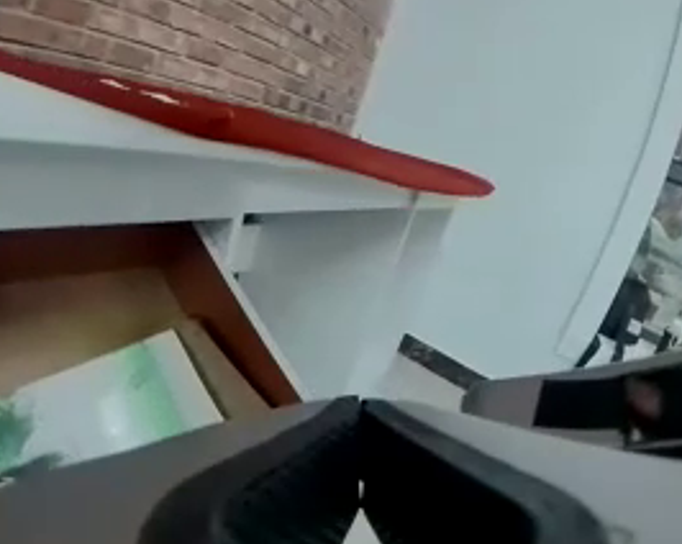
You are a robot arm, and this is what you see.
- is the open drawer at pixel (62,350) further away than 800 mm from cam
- no
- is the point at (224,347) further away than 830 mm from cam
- no
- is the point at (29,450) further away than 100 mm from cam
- yes
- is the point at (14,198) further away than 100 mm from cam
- yes
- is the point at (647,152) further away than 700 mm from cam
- yes
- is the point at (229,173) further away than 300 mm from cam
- yes
